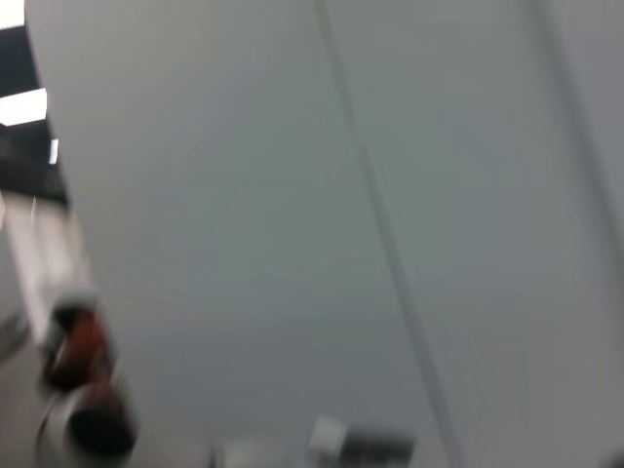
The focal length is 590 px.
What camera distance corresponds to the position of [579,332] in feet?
2.65

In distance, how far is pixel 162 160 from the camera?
31.99 inches

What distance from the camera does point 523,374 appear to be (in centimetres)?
81.9

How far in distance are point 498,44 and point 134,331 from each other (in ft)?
2.06

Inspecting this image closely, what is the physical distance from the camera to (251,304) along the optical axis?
82.2 centimetres

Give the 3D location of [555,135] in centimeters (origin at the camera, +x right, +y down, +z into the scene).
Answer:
(31.0, -13.3, 77.9)

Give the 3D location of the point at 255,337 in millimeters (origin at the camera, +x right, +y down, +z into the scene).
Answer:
(-87, 142, 827)

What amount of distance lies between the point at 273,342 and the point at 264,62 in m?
0.38

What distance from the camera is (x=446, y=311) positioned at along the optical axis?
0.81 metres

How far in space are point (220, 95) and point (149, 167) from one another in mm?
139

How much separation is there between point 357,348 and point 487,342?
0.588 feet

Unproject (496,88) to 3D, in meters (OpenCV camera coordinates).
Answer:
(0.233, -0.194, 0.777)

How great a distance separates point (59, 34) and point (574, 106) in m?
0.69

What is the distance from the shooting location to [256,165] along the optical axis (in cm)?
80.4

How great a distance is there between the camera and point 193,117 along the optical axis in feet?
2.64

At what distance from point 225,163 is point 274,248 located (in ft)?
0.44

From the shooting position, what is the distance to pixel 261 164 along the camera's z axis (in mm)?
804

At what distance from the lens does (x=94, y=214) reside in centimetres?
82.6
